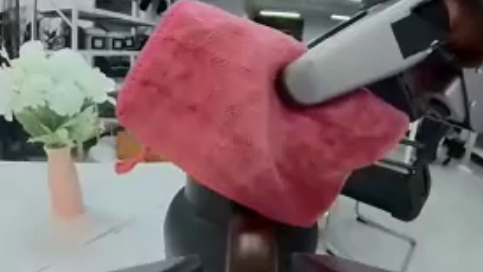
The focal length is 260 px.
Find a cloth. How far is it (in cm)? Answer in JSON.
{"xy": [199, 100], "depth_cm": 12.9}
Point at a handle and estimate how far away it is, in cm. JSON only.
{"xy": [253, 246], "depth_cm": 12.6}
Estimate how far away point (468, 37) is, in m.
0.13
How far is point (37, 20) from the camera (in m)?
2.14
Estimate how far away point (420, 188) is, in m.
1.16
